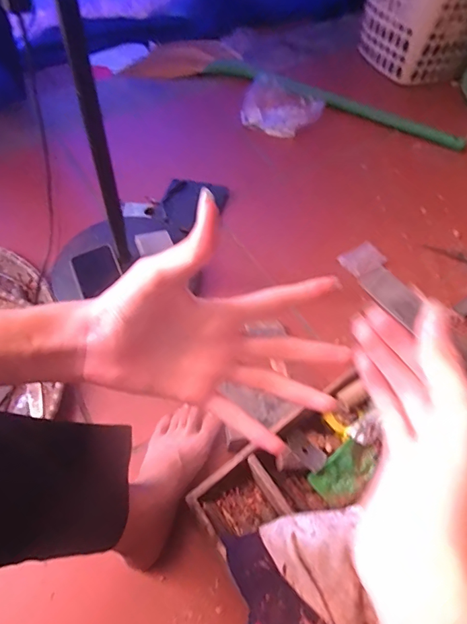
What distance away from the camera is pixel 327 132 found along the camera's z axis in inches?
42.94

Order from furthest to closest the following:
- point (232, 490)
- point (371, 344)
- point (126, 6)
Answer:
1. point (126, 6)
2. point (232, 490)
3. point (371, 344)

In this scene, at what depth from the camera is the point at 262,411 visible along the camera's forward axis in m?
0.666

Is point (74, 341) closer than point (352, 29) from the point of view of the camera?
Yes

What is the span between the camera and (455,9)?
104.6 cm

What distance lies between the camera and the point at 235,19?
169.5cm

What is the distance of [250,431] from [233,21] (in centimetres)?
182.0

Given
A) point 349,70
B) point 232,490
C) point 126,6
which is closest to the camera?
point 232,490

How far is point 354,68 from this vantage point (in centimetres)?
126.6

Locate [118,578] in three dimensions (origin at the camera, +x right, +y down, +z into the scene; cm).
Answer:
(-15.1, 34.9, 58.9)

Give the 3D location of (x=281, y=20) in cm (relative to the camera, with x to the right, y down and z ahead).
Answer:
(18.6, -112.7, 173.8)

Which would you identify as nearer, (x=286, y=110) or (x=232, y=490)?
(x=232, y=490)

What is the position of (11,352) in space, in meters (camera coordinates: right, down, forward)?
(-0.137, 0.025, 0.277)

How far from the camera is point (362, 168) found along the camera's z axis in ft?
3.445

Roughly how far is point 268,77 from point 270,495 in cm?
93.8

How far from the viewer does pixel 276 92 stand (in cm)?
108.6

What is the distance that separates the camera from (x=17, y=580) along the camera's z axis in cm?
58.3

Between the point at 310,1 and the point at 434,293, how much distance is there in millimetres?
1421

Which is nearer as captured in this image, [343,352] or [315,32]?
[343,352]

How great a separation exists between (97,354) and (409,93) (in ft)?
4.079

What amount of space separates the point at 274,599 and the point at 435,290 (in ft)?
2.086

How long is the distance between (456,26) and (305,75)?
387mm

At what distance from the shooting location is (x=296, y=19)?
1740 mm
